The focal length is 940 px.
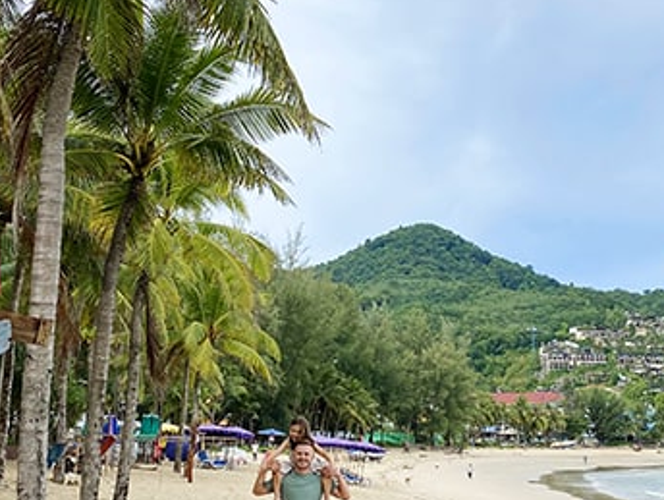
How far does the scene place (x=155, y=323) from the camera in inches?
970

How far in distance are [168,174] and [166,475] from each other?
13.6 meters

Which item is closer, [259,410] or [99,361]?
[99,361]

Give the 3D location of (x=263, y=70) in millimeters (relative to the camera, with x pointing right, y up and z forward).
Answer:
(-520, 1384, 7263)

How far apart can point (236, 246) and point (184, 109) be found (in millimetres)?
8122

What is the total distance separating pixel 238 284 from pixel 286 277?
29154mm

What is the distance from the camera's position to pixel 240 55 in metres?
7.25

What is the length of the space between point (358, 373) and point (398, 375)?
157 inches

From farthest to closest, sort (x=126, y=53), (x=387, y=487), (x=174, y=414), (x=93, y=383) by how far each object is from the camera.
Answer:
(x=174, y=414)
(x=387, y=487)
(x=93, y=383)
(x=126, y=53)

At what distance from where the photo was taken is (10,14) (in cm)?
924

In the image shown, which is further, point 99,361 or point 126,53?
point 99,361

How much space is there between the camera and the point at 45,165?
8.68m

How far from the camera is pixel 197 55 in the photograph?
11.3 m

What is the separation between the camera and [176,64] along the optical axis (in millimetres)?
11103

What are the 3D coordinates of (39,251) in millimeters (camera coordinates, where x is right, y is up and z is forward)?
(-2596, -11, 8617)

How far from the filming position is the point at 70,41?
888 cm

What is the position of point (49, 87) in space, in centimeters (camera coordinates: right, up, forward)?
(-278, 161, 950)

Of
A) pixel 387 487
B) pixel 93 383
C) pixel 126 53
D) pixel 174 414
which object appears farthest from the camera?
pixel 174 414

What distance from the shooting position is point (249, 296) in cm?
1875

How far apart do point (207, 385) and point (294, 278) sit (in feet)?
26.7

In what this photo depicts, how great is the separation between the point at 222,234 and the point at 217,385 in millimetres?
22236

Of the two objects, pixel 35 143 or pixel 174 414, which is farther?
pixel 174 414

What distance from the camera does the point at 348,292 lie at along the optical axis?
5548cm
